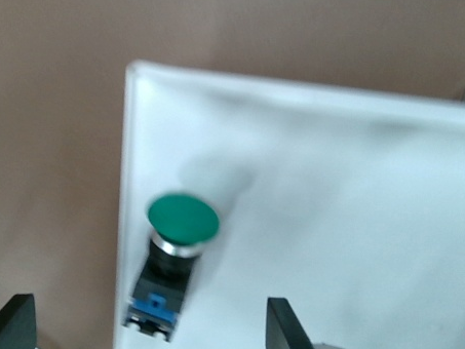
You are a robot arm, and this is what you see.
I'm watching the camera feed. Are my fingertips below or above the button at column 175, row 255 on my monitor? below
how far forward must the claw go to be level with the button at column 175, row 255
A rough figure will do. 2 inches
